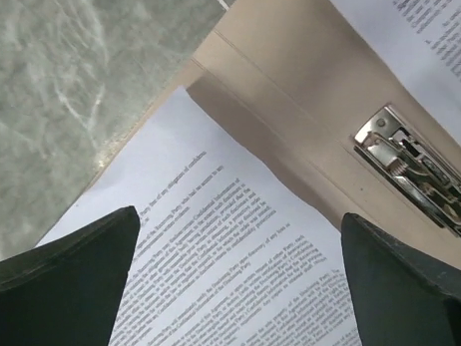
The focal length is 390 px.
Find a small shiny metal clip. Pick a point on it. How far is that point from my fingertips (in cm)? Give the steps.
Where the fingertips would meet: pixel (237, 219), depth ≈ 14.9 cm
Small shiny metal clip: pixel (386, 141), depth ≈ 23.6 cm
Forward = object depth − fingertip depth = 23.6 − 14.9 = 8.7 cm
Right of the fingertips ≈ 8.7 cm
Down from the fingertips ≈ -3.7 cm
Distance = √(forward² + right² + down²) = √(8.7² + 8.7² + (-3.7)²) = 12.8 cm
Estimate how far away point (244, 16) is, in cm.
21.8
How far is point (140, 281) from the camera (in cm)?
26.6
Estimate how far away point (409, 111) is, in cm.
23.1
